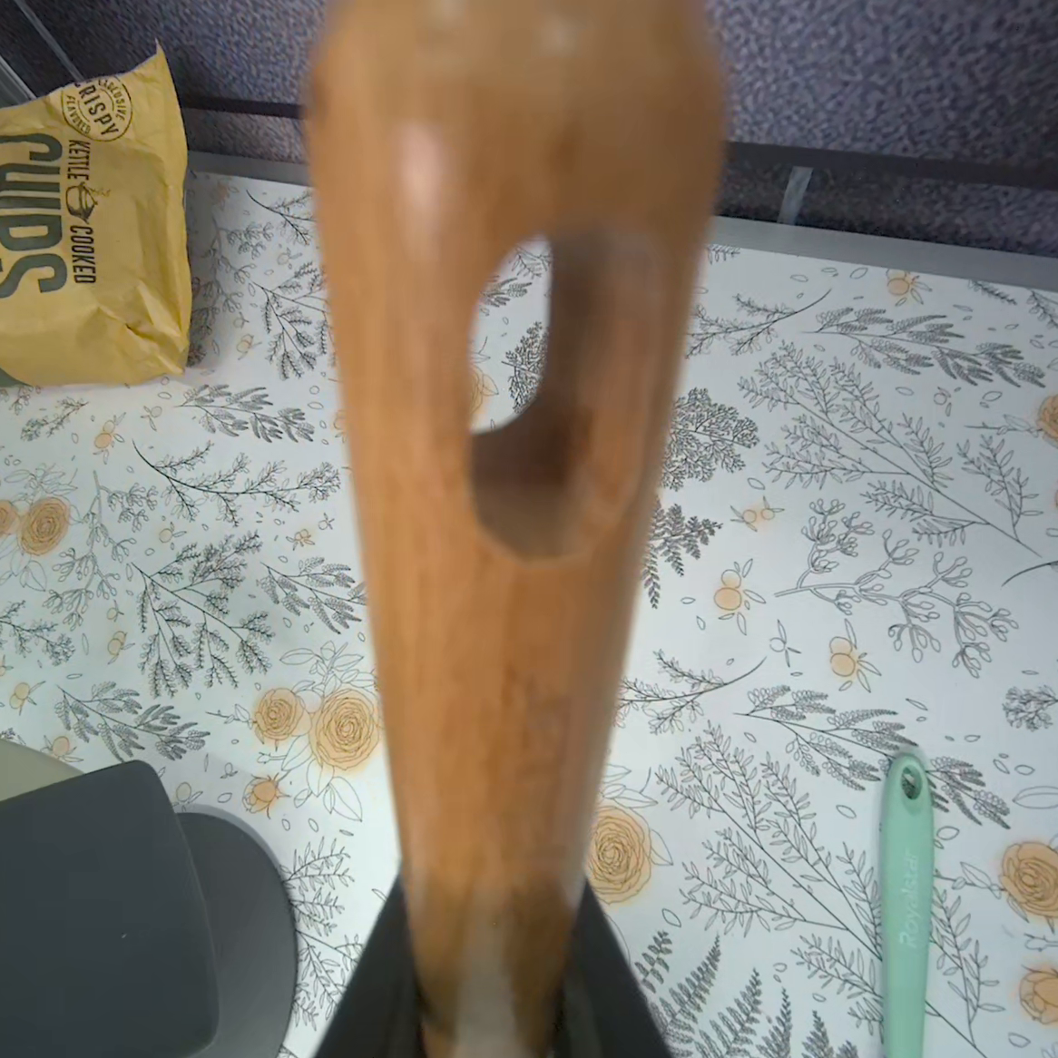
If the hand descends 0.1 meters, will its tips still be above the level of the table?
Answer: Yep
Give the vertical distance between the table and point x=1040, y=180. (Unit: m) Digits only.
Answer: 0.020
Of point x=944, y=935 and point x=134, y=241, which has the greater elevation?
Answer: point x=134, y=241
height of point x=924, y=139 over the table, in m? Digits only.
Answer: 0.035
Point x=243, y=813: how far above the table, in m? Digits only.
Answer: 0.000
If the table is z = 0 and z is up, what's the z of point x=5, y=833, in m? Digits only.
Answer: 0.137
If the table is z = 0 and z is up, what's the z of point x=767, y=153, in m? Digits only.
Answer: 0.021
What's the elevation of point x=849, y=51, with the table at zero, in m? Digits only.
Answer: 0.076
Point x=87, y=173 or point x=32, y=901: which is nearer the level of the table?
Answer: point x=87, y=173
